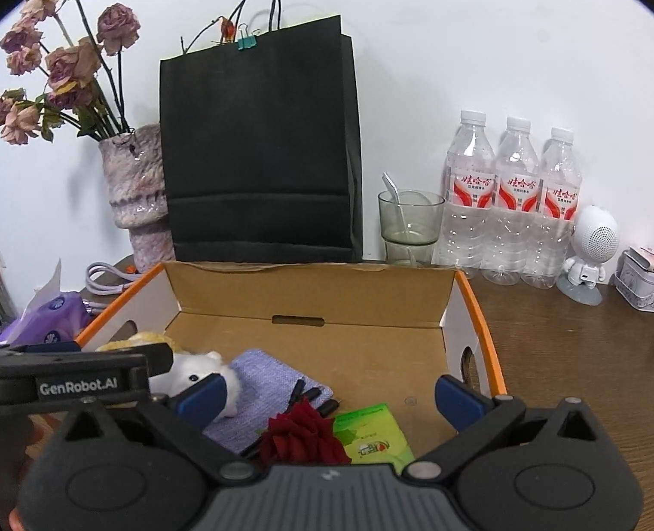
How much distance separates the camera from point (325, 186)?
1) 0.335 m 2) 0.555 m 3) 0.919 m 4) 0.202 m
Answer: 1) 0.335 m
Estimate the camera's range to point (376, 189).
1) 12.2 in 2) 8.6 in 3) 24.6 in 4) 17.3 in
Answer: 4) 17.3 in
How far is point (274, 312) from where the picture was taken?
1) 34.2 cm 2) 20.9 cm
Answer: 1) 34.2 cm
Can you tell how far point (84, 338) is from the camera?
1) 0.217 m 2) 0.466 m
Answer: 1) 0.217 m
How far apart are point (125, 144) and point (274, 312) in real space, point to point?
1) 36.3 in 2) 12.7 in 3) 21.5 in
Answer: 2) 12.7 in
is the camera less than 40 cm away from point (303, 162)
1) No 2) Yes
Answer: 2) Yes
